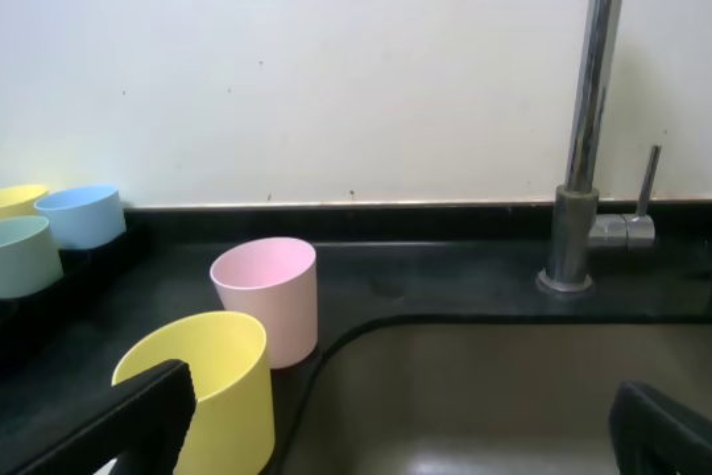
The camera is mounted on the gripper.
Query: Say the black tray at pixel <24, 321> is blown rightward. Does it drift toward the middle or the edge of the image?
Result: The middle
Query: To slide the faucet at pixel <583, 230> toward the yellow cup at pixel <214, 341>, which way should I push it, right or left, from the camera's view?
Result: Left
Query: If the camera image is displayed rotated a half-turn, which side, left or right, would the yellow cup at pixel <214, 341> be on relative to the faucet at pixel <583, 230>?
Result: Right
